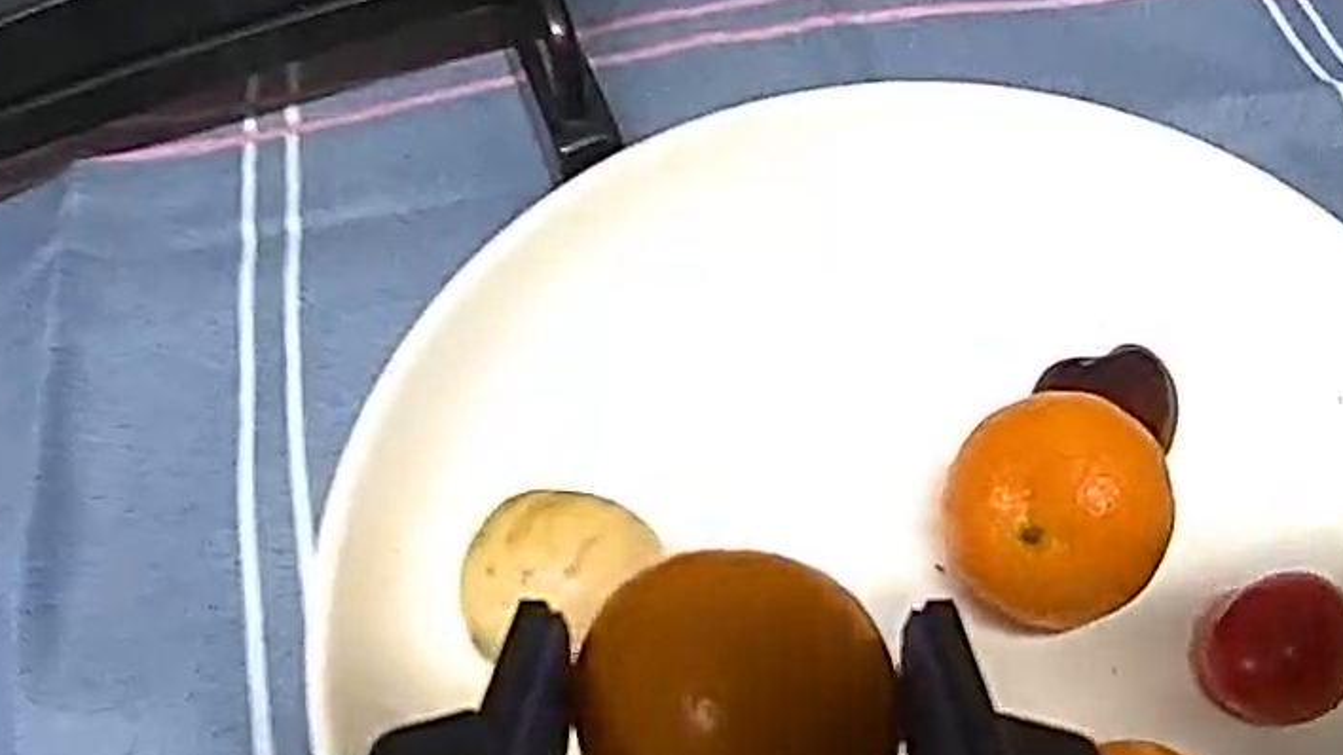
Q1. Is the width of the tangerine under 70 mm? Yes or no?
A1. yes

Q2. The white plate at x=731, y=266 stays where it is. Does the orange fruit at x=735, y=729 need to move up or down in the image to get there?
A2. up

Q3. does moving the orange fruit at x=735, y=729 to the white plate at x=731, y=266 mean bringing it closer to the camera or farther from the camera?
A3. farther

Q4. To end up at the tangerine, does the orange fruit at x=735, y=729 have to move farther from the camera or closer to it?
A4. farther

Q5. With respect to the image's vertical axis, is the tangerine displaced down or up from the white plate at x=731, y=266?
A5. down

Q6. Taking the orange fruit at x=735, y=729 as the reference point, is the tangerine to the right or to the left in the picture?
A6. right

